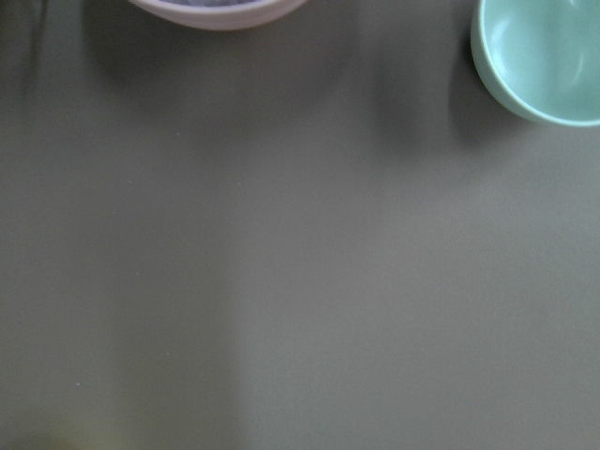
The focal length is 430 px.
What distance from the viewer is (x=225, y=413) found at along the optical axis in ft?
1.077

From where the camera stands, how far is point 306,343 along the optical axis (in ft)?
1.078

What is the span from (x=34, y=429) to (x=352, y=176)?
0.997 feet

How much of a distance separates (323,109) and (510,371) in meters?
0.248

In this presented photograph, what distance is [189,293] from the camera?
32.3 centimetres

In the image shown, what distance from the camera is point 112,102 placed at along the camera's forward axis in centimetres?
31.4

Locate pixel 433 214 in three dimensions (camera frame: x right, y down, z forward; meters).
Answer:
(0.100, -0.007, 0.328)

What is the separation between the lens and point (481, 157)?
328 mm

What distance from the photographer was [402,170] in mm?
326

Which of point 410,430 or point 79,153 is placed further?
point 410,430

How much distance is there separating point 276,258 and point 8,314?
201 mm

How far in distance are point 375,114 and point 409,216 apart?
0.262 ft

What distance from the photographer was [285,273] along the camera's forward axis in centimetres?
32.6

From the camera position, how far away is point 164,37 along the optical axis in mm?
313

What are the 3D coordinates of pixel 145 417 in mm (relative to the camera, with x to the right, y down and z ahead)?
(-117, 146, 326)

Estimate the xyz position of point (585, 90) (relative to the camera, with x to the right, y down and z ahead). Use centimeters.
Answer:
(19.8, -9.3, 30.1)

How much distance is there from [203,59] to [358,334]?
0.768 feet

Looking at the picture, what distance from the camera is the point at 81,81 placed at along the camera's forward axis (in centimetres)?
31.2
